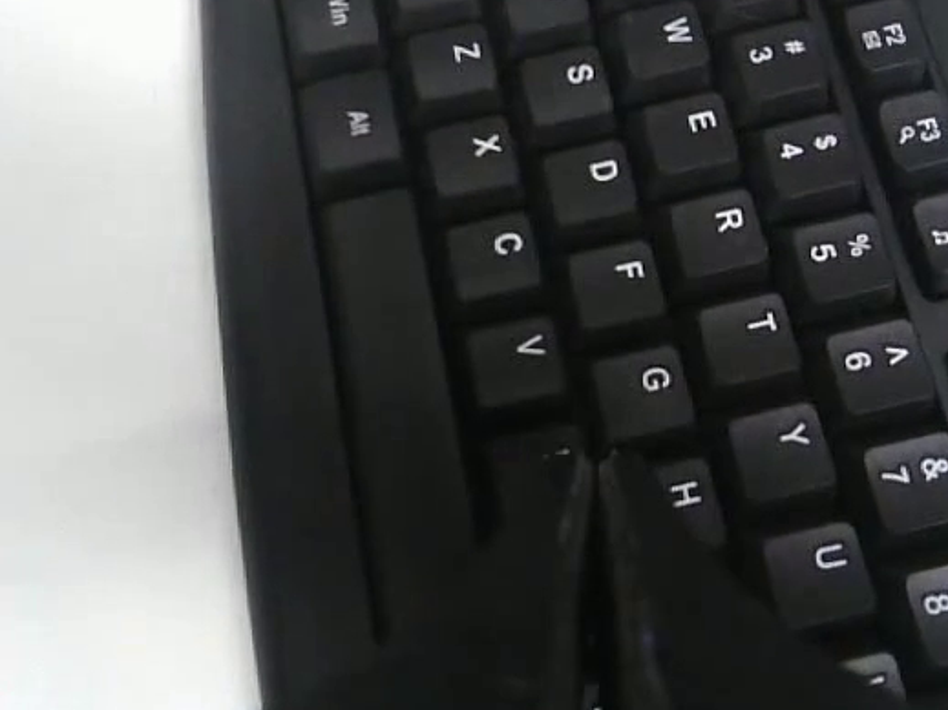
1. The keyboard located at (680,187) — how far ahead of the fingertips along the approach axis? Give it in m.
About 0.05 m.
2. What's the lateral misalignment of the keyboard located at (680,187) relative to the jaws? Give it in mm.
That's 16 mm right.
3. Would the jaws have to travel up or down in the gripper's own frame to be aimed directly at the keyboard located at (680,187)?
You'd move up.
